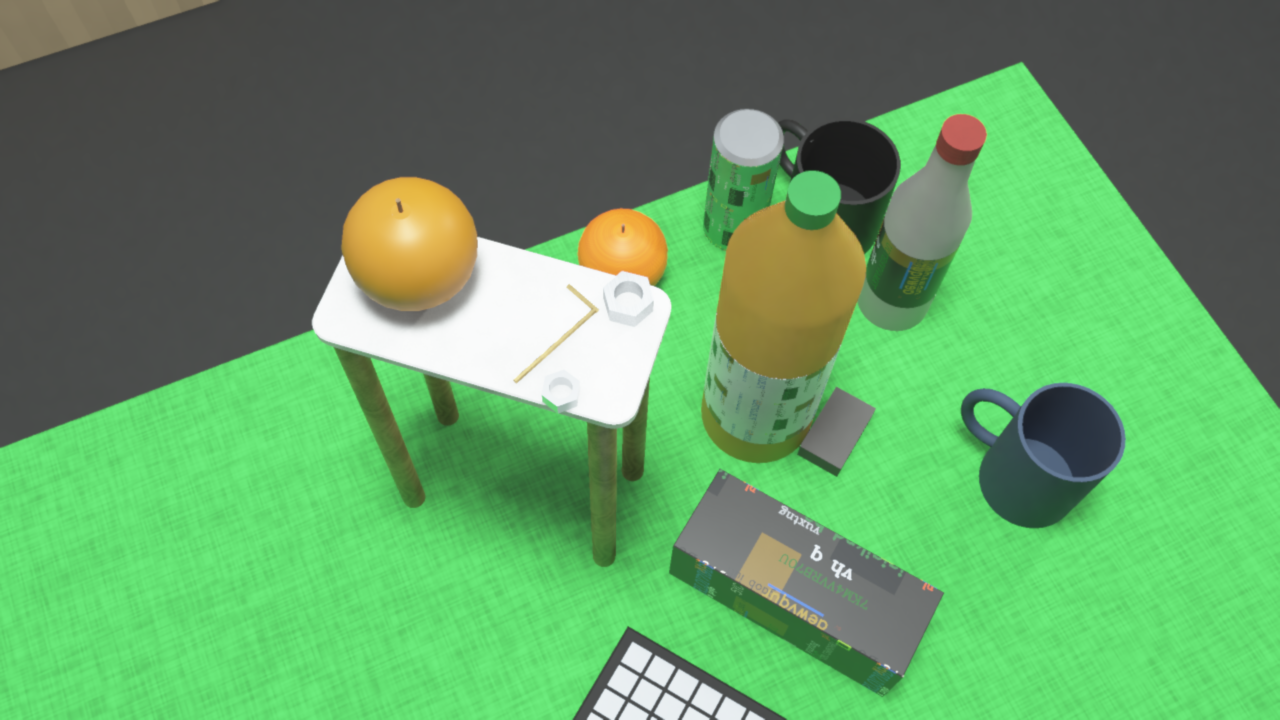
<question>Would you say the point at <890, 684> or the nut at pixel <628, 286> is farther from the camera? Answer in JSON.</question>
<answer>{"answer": "point at <890, 684>"}</answer>
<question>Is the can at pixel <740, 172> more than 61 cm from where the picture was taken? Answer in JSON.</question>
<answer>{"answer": true}</answer>
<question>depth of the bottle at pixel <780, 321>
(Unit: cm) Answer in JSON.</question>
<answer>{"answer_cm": 75.1}</answer>
